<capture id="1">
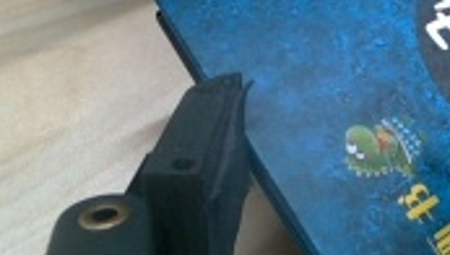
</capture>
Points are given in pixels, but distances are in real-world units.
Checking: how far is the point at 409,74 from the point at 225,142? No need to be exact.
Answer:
5 cm
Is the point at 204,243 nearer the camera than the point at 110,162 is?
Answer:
yep
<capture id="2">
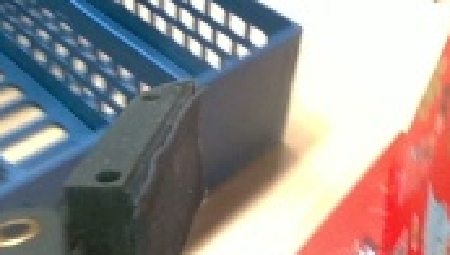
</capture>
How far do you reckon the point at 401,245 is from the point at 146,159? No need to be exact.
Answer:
20 cm
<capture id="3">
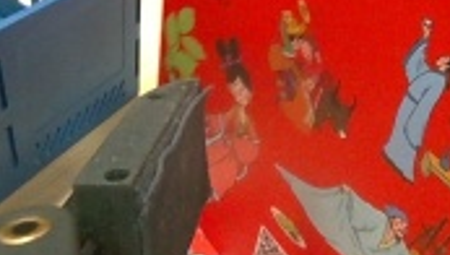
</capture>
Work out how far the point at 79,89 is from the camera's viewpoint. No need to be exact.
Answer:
29 cm
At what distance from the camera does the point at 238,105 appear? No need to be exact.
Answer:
20 cm
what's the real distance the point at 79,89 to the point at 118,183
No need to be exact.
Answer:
23 cm
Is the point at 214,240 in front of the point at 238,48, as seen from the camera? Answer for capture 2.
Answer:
yep
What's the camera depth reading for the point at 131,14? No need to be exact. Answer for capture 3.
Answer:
30 cm
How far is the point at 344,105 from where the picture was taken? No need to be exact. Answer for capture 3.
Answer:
15 cm
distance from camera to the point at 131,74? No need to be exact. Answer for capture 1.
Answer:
16 cm
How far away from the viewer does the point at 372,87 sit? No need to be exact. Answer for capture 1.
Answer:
11 cm
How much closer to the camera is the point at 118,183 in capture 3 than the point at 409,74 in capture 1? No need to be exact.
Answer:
4 cm
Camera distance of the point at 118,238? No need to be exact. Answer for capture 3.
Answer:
7 cm
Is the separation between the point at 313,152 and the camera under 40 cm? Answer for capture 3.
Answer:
yep
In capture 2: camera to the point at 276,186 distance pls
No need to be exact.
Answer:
35 cm
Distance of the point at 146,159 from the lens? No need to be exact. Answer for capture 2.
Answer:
8 cm
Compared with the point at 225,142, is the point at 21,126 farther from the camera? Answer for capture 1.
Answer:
yep
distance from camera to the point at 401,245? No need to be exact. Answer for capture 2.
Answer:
25 cm
